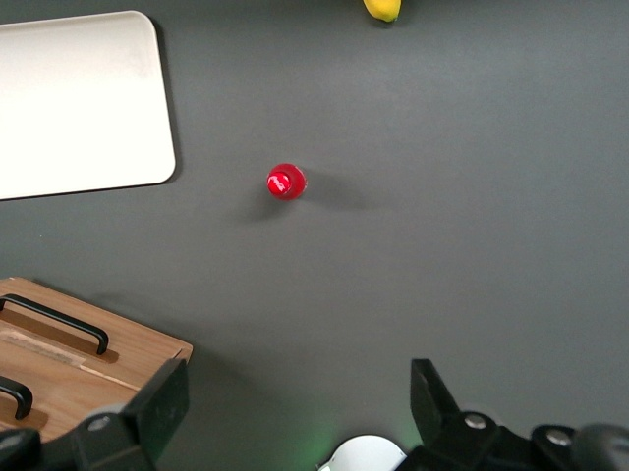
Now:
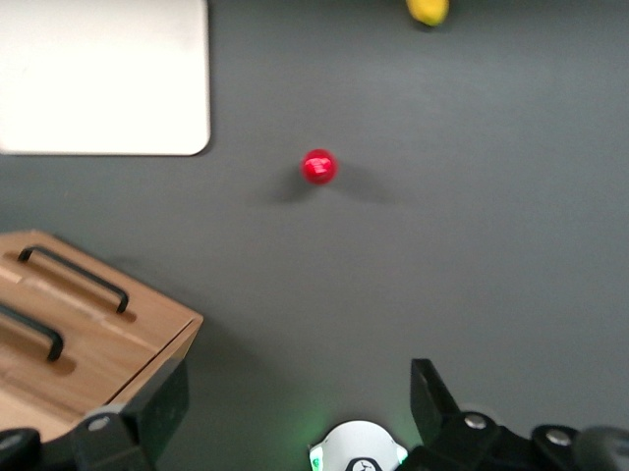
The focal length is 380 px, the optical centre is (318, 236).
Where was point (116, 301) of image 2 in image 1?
[96, 342]
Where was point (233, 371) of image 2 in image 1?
[229, 398]
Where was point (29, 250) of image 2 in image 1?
[3, 300]
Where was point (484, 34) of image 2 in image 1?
[445, 23]
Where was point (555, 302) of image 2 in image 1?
[556, 291]
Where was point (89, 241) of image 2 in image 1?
[69, 282]
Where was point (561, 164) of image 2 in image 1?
[544, 147]
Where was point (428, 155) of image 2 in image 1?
[402, 154]
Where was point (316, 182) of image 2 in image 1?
[285, 197]
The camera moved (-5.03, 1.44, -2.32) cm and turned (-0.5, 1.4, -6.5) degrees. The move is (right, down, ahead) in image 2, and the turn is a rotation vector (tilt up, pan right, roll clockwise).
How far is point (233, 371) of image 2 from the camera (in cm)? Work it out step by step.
Same point in image 1: (229, 398)
Lens distortion: small
Without the rotation = (229, 398) rotated by (0.5, -1.4, 6.5) degrees = (202, 384)
Disparity in x = 202 - 233 = -31 px
Pixels from centre = 202 - 318 = -116 px
Depth = (focal length × move right - pixels from centre × move ahead) / disparity = (380 × (-5.03) - (-116) × (-2.32)) / (-31) = (-1911.4 - 269.12) / (-31) = -2180.52 / (-31) = 70.3 cm
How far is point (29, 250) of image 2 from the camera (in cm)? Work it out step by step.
Same point in image 1: (3, 300)
Lens distortion: small
Without the rotation = (3, 300) rotated by (0.5, -1.4, 6.5) degrees = (-18, 261)
Disparity in x = -18 - 29 = -47 px
Pixels from centre = -18 - 318 = -336 px
Depth = (focal length × move right - pixels from centre × move ahead) / disparity = (380 × (-5.03) - (-336) × (-2.32)) / (-47) = (-1911.4 - 779.52) / (-47) = -2690.92 / (-47) = 57.3 cm
